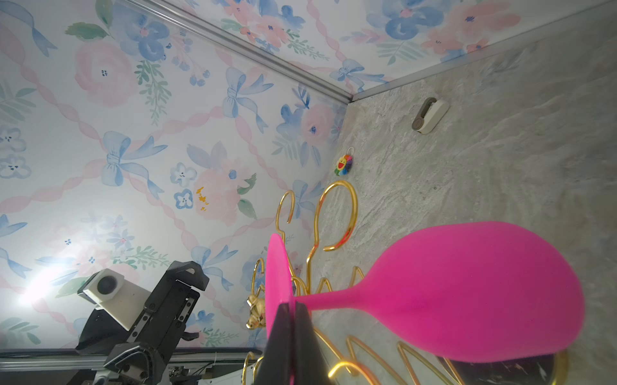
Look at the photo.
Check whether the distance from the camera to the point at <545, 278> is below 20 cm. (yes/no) Yes
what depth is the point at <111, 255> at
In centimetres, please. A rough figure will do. Around 64 cm
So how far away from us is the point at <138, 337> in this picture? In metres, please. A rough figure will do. Around 0.29 m
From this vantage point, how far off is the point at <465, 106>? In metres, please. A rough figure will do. Around 0.39 m
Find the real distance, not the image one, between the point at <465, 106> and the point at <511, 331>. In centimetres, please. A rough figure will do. Around 40 cm
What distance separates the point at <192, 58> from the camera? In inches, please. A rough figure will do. Around 25 in
